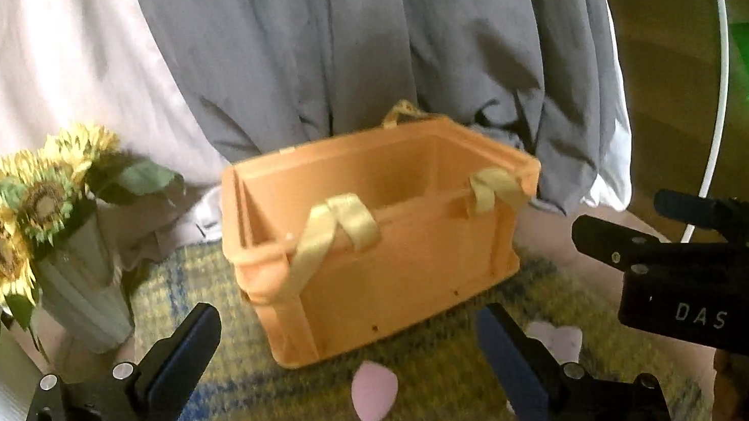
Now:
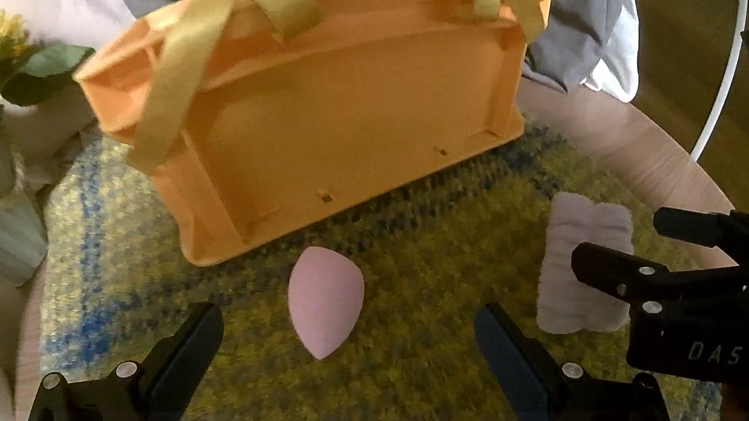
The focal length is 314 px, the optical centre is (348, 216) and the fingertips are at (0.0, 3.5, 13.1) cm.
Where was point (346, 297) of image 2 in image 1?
[386, 391]
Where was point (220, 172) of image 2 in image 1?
[310, 313]
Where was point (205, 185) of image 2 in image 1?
[302, 322]
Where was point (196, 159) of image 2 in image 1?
[299, 306]
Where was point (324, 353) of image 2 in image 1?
out of view
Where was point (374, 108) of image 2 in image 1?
[410, 274]
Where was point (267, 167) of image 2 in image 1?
[339, 310]
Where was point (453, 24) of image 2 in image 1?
[462, 220]
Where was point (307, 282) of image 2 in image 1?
[363, 383]
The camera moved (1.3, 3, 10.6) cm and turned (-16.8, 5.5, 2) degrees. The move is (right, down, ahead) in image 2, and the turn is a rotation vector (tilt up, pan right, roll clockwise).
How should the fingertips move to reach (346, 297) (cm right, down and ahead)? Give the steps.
Same point in image 1: (386, 391)
Lens distortion: too large to triangulate
Depth by eye: about 14.2 cm
Right of the camera = (x - centre x) * depth / focal length = (346 - 348) * 14.2 / 314 = -0.1 cm
Down from the camera = (y - centre y) * depth / focal length = (297 - 216) * 14.2 / 314 = 3.7 cm
Offset = (right, down, depth) - fingertips = (-0.1, 3.7, 14.2) - (0.0, 3.5, 13.1) = (-0.1, 0.2, 1.1) cm
Between the fingers? maybe
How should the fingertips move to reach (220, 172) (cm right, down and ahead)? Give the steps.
Same point in image 1: (310, 313)
Lens distortion: too large to triangulate
Depth by eye: about 15.3 cm
Right of the camera: about -6.7 cm
Down from the camera: about -2.3 cm
Offset = (right, down, depth) - fingertips = (-6.7, -2.3, 15.3) - (0.0, 3.5, 13.1) = (-6.7, -5.8, 2.2) cm
Between the fingers? no
